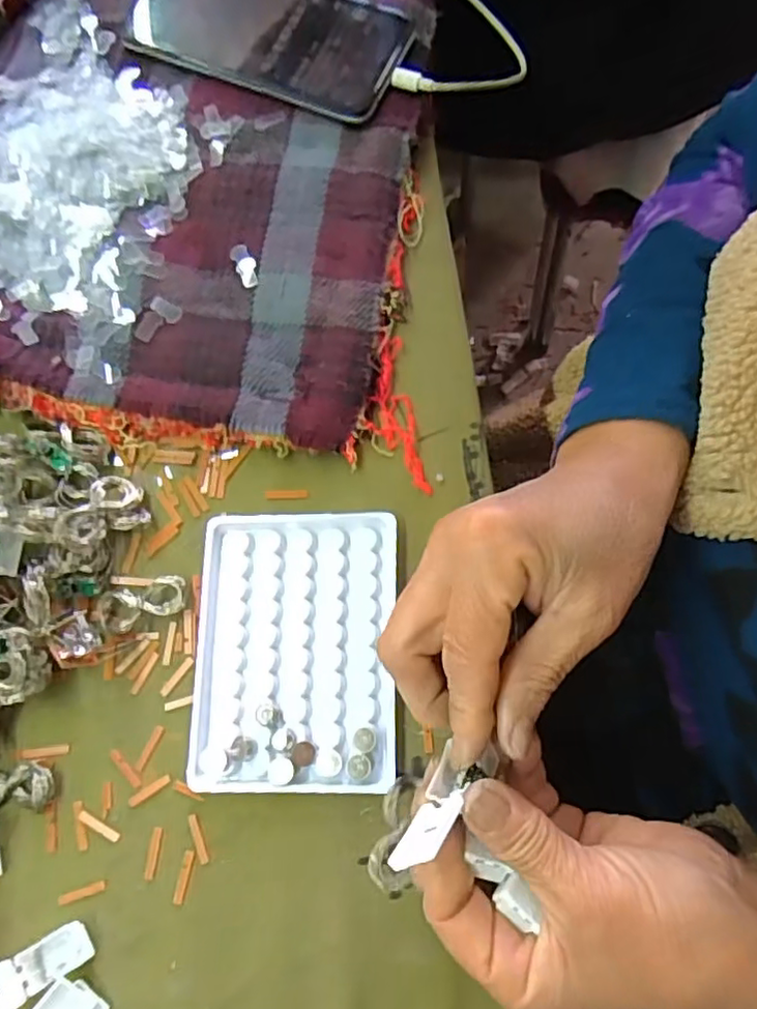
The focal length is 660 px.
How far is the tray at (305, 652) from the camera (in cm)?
30.9
